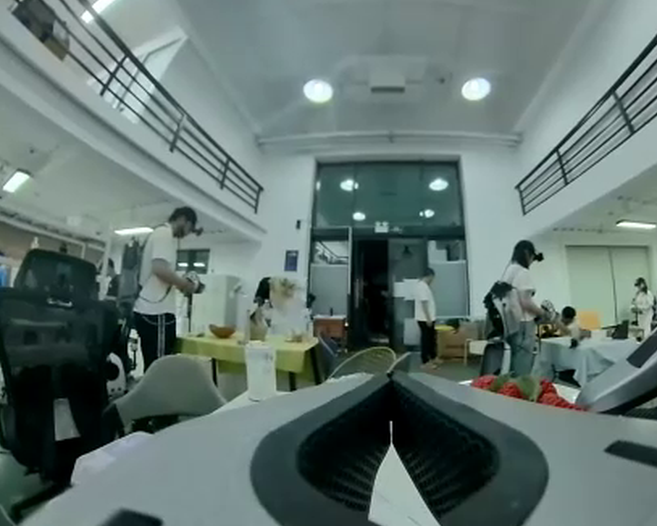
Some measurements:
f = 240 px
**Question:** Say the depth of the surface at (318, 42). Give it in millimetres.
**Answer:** around 3441 millimetres

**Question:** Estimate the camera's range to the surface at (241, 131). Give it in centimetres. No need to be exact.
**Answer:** around 512 centimetres

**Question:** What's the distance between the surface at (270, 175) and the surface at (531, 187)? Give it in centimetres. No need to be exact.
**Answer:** around 627 centimetres

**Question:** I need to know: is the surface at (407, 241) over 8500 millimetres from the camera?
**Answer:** no

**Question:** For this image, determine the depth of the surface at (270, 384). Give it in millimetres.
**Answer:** around 696 millimetres

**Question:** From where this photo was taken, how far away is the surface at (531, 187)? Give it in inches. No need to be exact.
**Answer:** around 159 inches

